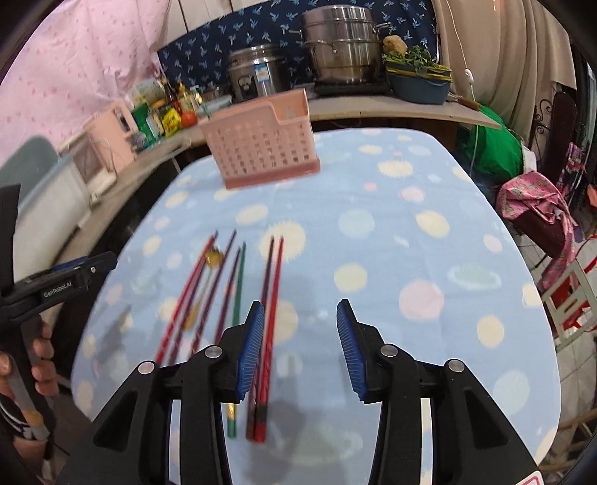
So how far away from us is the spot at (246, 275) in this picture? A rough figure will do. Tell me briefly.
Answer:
27 centimetres from the camera.
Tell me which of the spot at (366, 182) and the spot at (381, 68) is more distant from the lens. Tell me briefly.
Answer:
Farther: the spot at (381, 68)
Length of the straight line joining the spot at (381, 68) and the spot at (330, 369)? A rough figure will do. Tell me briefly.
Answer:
94 centimetres or so.
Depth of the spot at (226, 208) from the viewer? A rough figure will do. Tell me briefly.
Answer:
Looks like 38 centimetres.
